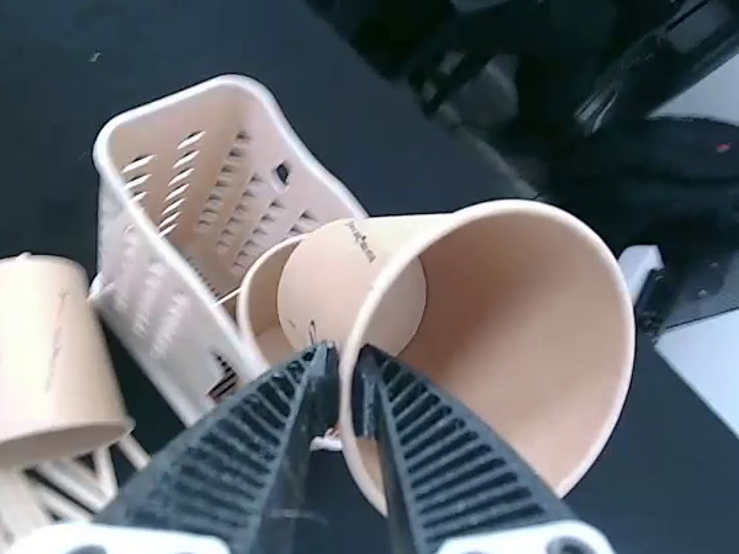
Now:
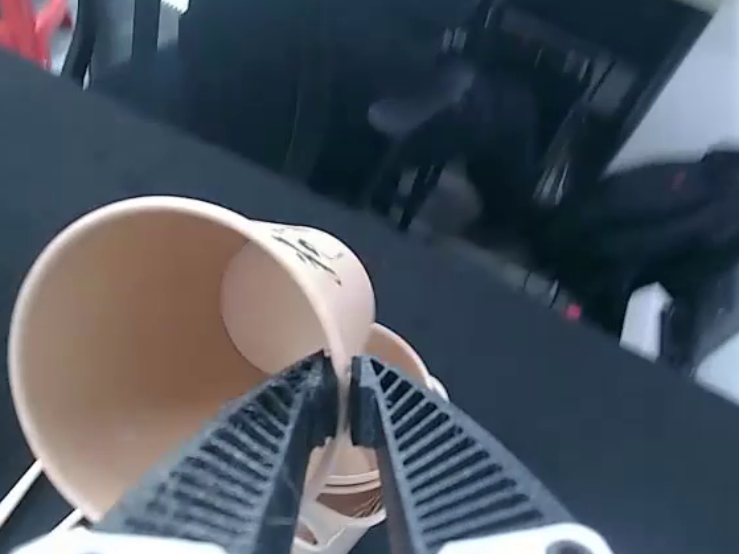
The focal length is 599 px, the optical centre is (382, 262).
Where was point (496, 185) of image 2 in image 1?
[539, 94]
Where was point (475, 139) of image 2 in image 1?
[537, 40]
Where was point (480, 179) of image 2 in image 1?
[525, 81]
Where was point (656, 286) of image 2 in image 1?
[652, 248]
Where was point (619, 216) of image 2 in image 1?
[648, 167]
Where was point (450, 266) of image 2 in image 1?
[472, 182]
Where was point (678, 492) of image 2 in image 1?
[609, 461]
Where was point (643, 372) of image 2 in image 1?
hidden
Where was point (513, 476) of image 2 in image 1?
on the gripper
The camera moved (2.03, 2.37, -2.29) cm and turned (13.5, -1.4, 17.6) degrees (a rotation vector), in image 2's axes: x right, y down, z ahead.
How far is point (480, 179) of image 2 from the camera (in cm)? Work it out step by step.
Same point in image 1: (525, 81)
Lens distortion: small
Corrected for the turn = (525, 81) rotated by (-13.5, 1.4, -17.6) degrees = (495, 190)
Disparity in x = 495 - 480 = 15 px
Pixels from centre = 495 - 382 = 113 px
Depth = (focal length * move right - pixels from centre * move ahead) / disparity = (599 * 2.03 - 113 * (-2.29)) / 15 = (1215.97 - (-258.77)) / 15 = 1474.74 / 15 = 98.3 cm
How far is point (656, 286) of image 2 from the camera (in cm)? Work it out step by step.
Same point in image 1: (652, 248)
Lens distortion: small
Corrected for the turn = (652, 248) rotated by (-13.5, 1.4, -17.6) degrees = (676, 303)
Disparity in x = 676 - 656 = 20 px
Pixels from centre = 676 - 382 = 294 px
Depth = (focal length * move right - pixels from centre * move ahead) / disparity = (599 * 2.03 - 294 * (-2.29)) / 20 = (1215.97 - (-673.26)) / 20 = 1889.23 / 20 = 94.5 cm
